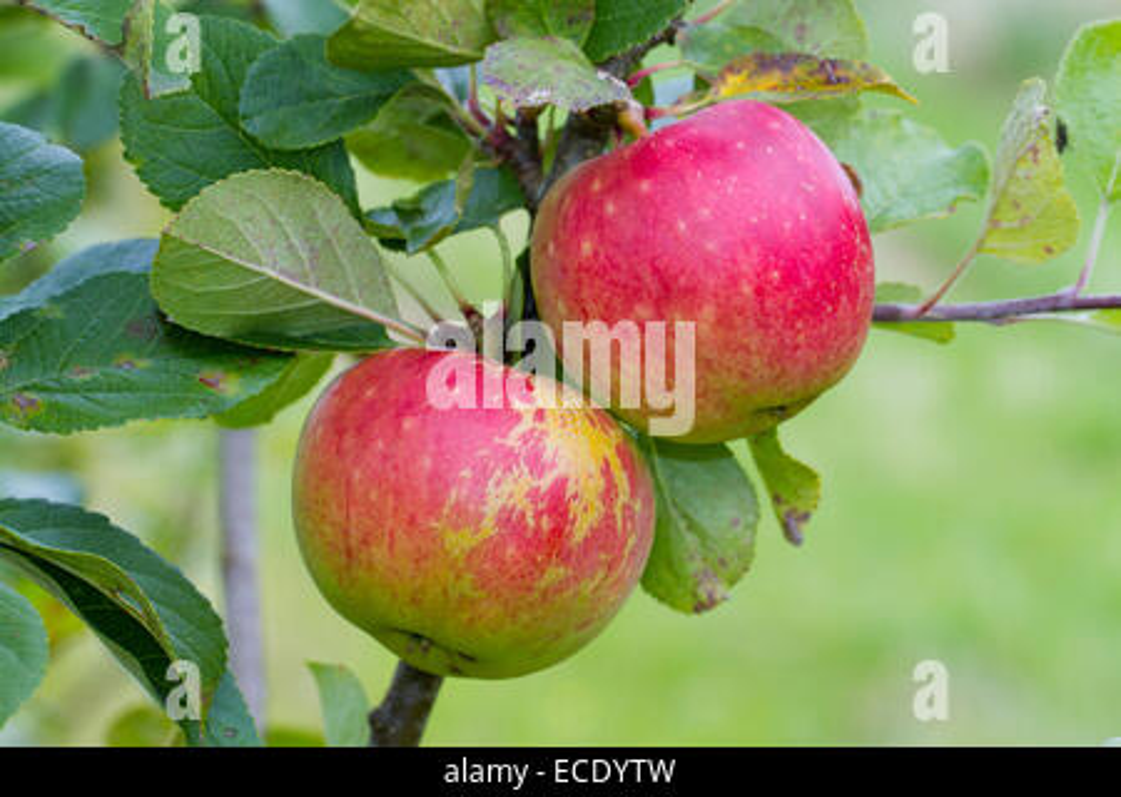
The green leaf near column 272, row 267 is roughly 3.5 centimetres across.
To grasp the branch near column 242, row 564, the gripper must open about 1.0 centimetres.
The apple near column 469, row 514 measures 7.5 centimetres across.
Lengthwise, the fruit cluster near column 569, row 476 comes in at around 13.6 centimetres.
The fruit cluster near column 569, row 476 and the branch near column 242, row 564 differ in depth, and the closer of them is the fruit cluster.
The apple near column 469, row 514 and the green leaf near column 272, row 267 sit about 6.5 centimetres from each other.
